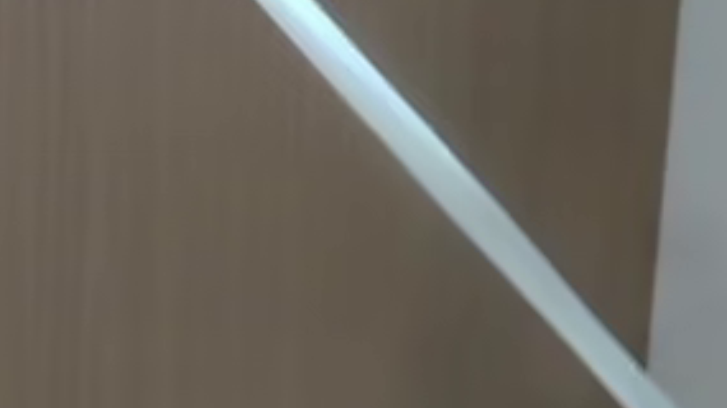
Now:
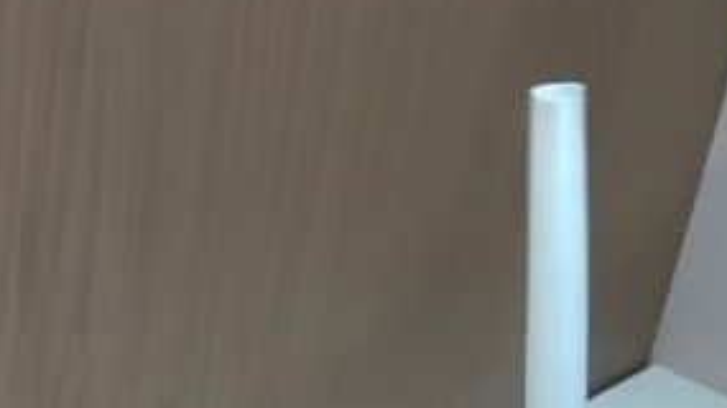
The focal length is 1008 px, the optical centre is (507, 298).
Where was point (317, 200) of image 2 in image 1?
[275, 398]
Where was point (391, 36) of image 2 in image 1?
[318, 269]
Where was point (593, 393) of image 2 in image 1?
out of view
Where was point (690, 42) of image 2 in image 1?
[602, 230]
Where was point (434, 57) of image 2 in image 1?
[359, 278]
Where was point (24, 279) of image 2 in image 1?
out of view
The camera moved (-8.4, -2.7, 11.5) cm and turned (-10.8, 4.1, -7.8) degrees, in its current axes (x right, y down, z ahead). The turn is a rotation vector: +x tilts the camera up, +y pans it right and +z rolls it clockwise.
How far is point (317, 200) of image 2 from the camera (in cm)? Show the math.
Same point in image 1: (275, 398)
Lens distortion: small
Corrected for the turn = (275, 398) rotated by (10.8, -4.1, 7.8) degrees = (198, 170)
Shift in x = 198 − 317 = -119 px
Pixels from centre = 198 − 507 = -309 px
Depth = (focal length × move right − pixels from centre × move ahead) ÷ shift = (1008 × (-8.4) − (-309) × 11.5) ÷ (-119) = (-8467.2 − (-3553.5)) ÷ (-119) = -4913.7 ÷ (-119) = 41.3 cm
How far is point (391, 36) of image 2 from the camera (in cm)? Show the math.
Same point in image 1: (318, 269)
Lens distortion: small
Corrected for the turn = (318, 269) rotated by (10.8, -4.1, 7.8) degrees = (255, 42)
Shift in x = 255 − 391 = -136 px
Pixels from centre = 255 − 507 = -252 px
Depth = (focal length × move right − pixels from centre × move ahead) ÷ shift = (1008 × (-8.4) − (-252) × 11.5) ÷ (-136) = (-8467.2 − (-2898)) ÷ (-136) = -5569.2 ÷ (-136) = 40.9 cm
